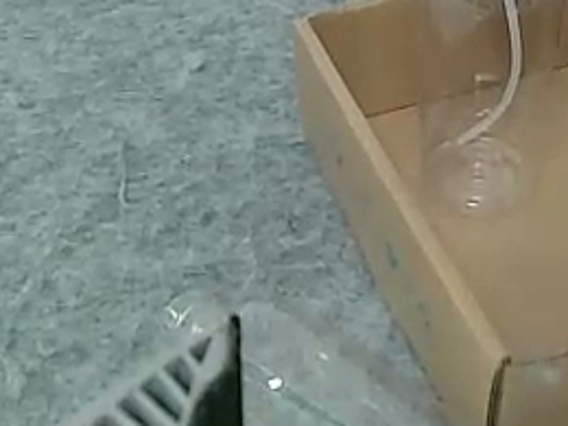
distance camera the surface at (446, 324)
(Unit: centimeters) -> Close to 22.9 cm.
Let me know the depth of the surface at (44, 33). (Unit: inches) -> Somewhere near 14.9 in.
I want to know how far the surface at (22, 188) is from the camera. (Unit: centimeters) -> Approximately 32.1 cm.
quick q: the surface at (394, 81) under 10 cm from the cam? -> No.
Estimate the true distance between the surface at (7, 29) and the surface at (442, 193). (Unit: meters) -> They're about 0.184 m apart.
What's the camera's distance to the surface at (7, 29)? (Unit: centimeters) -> Estimated at 38.2 cm.
